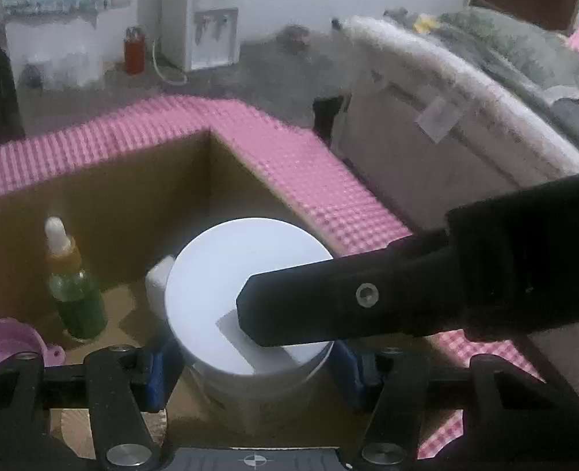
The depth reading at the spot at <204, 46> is 1.55 m.
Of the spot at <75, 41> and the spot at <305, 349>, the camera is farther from the spot at <75, 41>.
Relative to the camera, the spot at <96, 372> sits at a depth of 0.09 m.
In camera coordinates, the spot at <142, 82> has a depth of 1.47 m.
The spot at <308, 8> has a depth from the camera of 1.91 m.
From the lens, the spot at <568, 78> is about 0.71 m away.
